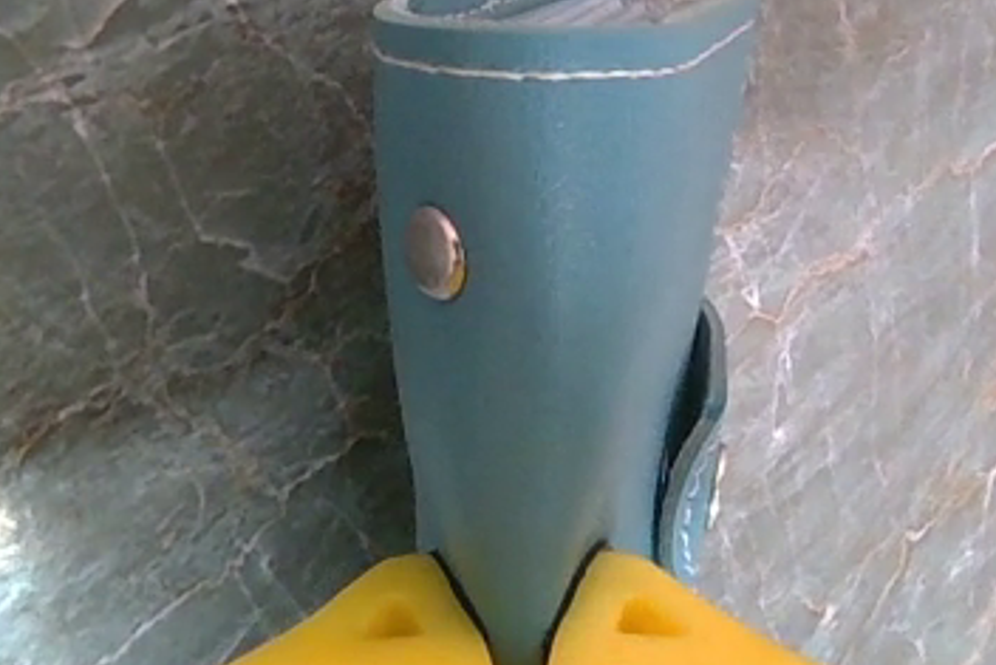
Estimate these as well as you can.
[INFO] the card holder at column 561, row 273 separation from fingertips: 38 mm
